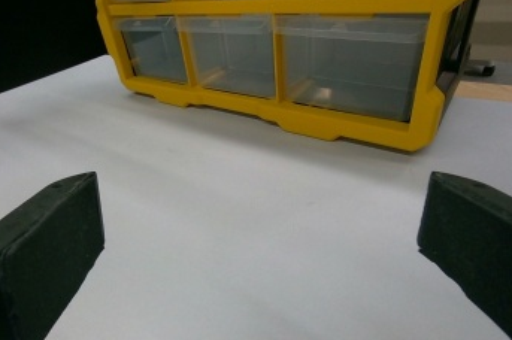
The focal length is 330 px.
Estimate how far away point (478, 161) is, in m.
0.244
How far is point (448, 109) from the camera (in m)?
0.319
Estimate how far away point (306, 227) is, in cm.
21.2
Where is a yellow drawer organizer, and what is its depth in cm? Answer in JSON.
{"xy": [338, 64], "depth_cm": 27.1}
